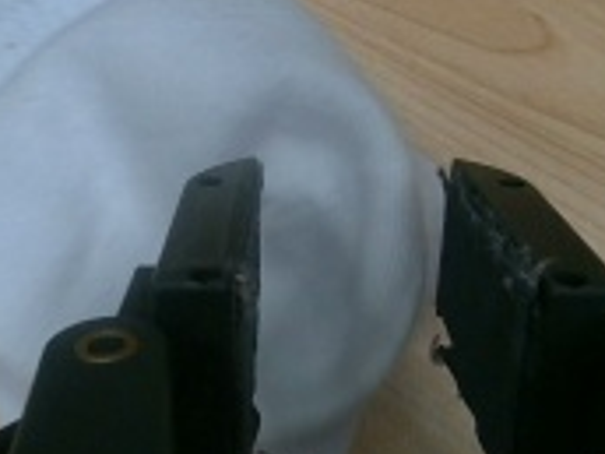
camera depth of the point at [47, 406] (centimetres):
6
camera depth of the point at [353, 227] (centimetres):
11
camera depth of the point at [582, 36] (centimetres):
16
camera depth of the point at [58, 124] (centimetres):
12
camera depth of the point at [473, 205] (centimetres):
9
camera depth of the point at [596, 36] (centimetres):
16
